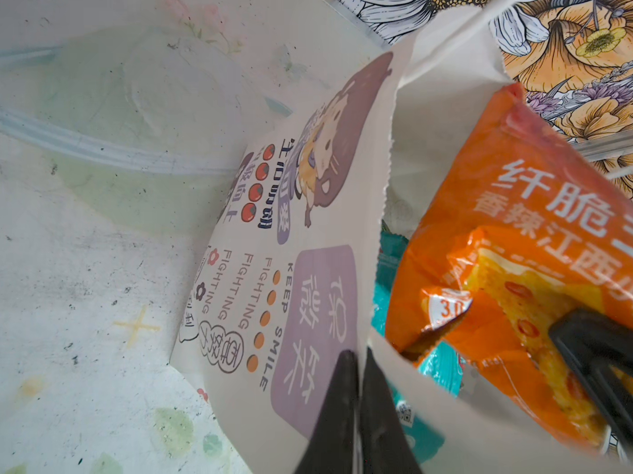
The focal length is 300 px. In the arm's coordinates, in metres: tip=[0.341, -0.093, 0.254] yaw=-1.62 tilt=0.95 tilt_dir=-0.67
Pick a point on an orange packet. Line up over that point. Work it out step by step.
Orange packet: pixel (531, 243)
Spot straight below the gripper: (226, 326)
Gap right in the image ~ 0.034 m
Gap up in the image ~ 0.036 m
Image right, in the arm's axes = (cos(yaw), sin(yaw)) = (cos(-1.62), sin(-1.62)) = (-0.049, -0.999)
Image up, in the arm's axes = (-sin(yaw), cos(yaw)) = (0.999, -0.049)
Move = gap right * image right + gap up * image up = 0.034 * (-0.049, -0.999) + 0.036 * (0.999, -0.049) = (0.034, -0.036) m
Goal = tip + move = (0.341, -0.093) + (0.034, -0.036) = (0.375, -0.129) m
Distance to move = sqrt(0.034**2 + (-0.036)**2) = 0.050 m
Already lined up (within 0.02 m)? 0.050 >= 0.02, so no
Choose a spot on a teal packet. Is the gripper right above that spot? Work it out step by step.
Teal packet: pixel (442, 367)
Spot straight below the gripper: (226, 326)
Gap right in the image ~ 0.072 m
Gap up in the image ~ -0.013 m
Image right, in the arm's axes = (cos(yaw), sin(yaw)) = (cos(-1.62), sin(-1.62)) = (-0.049, -0.999)
Image up, in the arm's axes = (-sin(yaw), cos(yaw)) = (0.999, -0.049)
Move = gap right * image right + gap up * image up = 0.072 * (-0.049, -0.999) + (-0.013) * (0.999, -0.049) = (-0.017, -0.071) m
Goal = tip + move = (0.341, -0.093) + (-0.017, -0.071) = (0.324, -0.164) m
Distance to move = sqrt((-0.017)**2 + (-0.071)**2) = 0.073 m
Lined up (within 0.02 m)? 0.073 >= 0.02, so no
